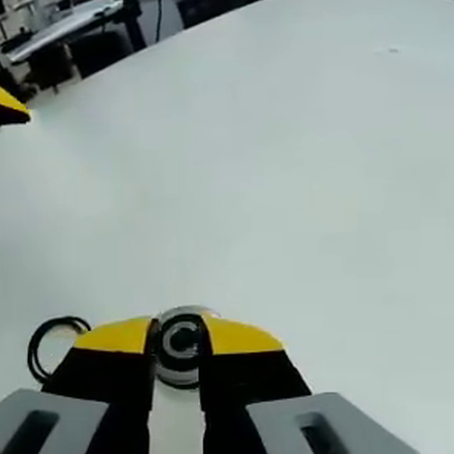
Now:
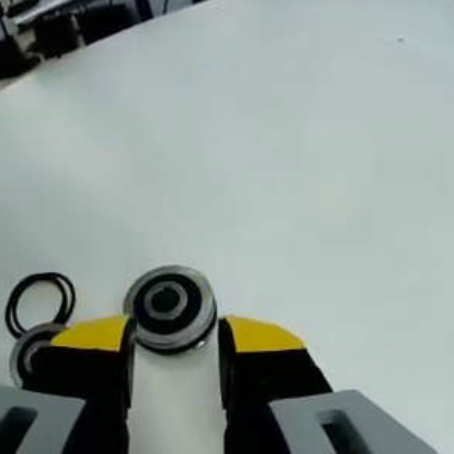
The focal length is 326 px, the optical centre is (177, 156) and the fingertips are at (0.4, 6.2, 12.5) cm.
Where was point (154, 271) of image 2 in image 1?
[169, 312]
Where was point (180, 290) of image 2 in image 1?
[194, 329]
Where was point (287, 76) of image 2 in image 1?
[281, 99]
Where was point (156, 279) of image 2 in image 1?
[173, 319]
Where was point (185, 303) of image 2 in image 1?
[197, 343]
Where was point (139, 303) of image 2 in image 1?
[158, 342]
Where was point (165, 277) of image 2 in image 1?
[181, 318]
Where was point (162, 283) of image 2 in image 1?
[179, 324]
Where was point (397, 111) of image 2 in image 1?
[391, 125]
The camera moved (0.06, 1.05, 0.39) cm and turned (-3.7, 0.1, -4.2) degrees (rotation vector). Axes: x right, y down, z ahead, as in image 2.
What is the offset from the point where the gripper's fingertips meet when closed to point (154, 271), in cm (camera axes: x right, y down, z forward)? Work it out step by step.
Match in image 1: (169, 312)
Lens distortion: too large to triangulate
Depth by eye ≈ 15.0 cm
Right of the camera ≈ -1.1 cm
Down from the camera ≈ 5.6 cm
From the fingertips = (right, down, depth) − fingertips = (-1.1, 5.6, 15.0) − (0.4, 6.2, 12.5) = (-1.5, -0.6, 2.5) cm
Would closing now pinch that exact spot? no
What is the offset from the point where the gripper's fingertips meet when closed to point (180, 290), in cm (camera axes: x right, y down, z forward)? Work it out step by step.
Match in image 1: (194, 329)
Lens distortion: too large to triangulate
Depth by eye ≈ 13.8 cm
Right of the camera ≈ 0.1 cm
Down from the camera ≈ 6.0 cm
From the fingertips = (right, down, depth) − fingertips = (0.1, 6.0, 13.8) − (0.4, 6.2, 12.5) = (-0.3, -0.2, 1.3) cm
Would closing now pinch that exact spot? maybe
